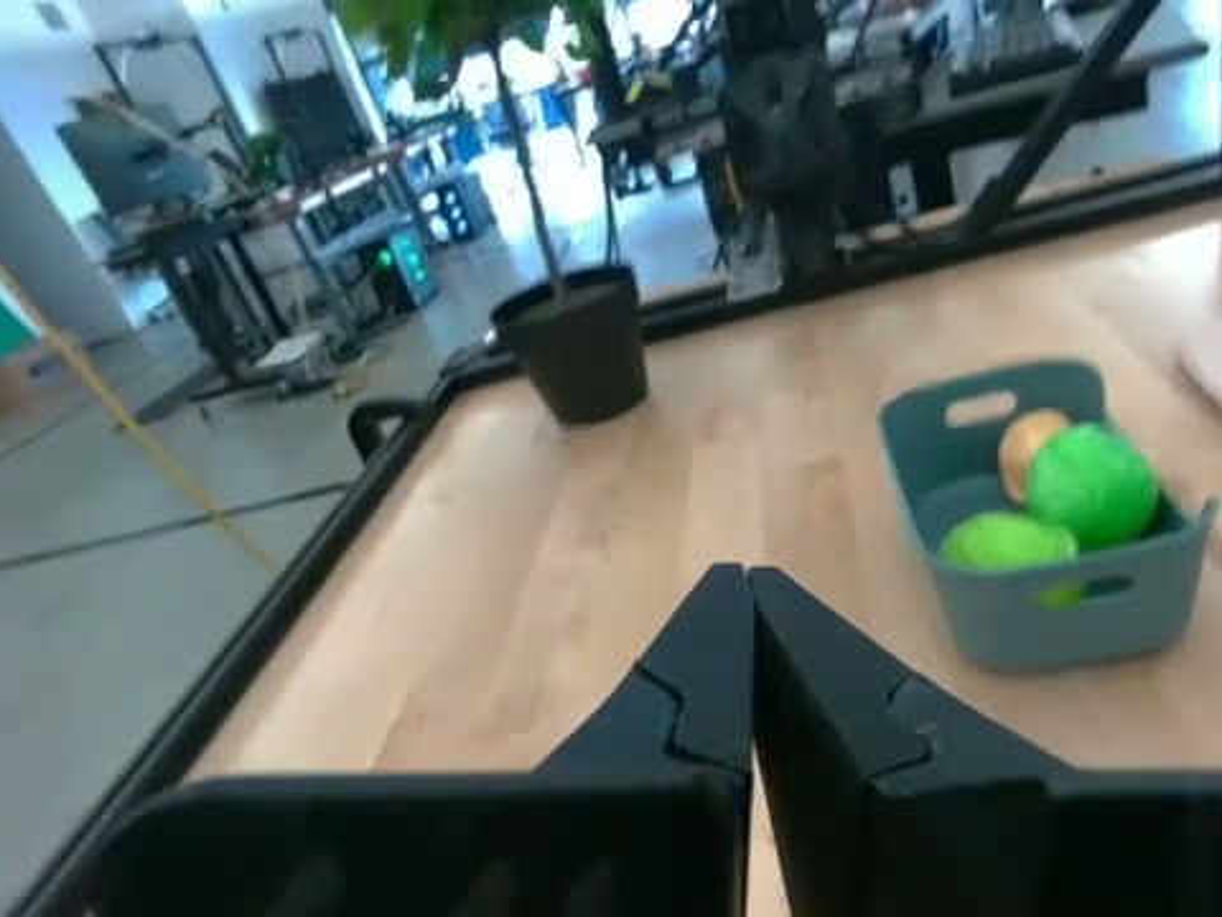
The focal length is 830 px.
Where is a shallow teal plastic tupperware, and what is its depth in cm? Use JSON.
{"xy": [1019, 635], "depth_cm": 30.8}
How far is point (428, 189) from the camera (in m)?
5.433
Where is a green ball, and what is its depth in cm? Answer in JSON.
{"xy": [1093, 482], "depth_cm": 32.6}
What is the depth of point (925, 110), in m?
1.054
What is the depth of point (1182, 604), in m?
0.300
